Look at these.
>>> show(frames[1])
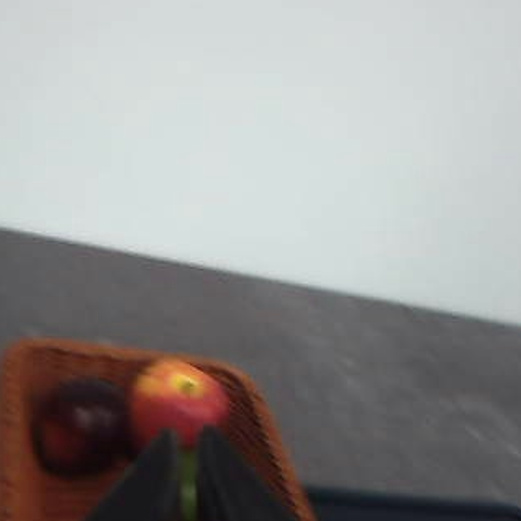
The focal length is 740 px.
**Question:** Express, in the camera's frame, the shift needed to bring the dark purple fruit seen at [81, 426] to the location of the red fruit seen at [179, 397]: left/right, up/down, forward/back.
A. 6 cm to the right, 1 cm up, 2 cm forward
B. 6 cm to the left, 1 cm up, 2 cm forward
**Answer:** A

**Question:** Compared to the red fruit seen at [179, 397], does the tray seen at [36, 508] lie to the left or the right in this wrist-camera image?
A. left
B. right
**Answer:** A

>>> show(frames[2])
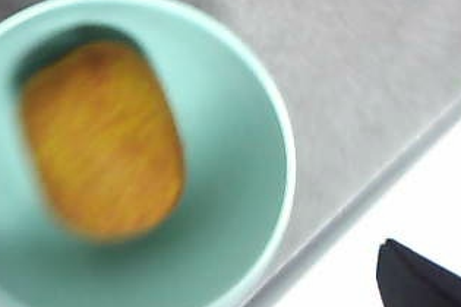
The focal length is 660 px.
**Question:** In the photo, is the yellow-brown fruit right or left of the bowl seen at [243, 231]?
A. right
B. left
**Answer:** B

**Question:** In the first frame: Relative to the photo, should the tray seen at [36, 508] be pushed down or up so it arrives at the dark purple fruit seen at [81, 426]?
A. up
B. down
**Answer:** A

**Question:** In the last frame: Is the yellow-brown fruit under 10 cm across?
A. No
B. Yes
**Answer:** B

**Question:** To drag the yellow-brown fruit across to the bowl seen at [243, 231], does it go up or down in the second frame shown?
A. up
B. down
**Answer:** B

